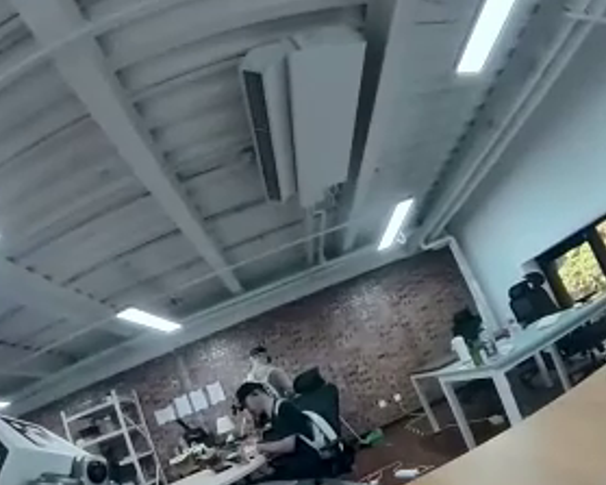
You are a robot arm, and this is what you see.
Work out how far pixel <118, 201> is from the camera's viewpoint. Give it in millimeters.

2434 millimeters

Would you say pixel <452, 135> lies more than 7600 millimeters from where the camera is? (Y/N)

N

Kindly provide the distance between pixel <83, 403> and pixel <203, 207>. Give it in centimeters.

357.9 centimeters

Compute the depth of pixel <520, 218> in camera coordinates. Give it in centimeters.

339.5 centimeters

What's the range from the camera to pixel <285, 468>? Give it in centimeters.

173.2 centimeters

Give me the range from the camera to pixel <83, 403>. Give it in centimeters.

392.3 centimeters

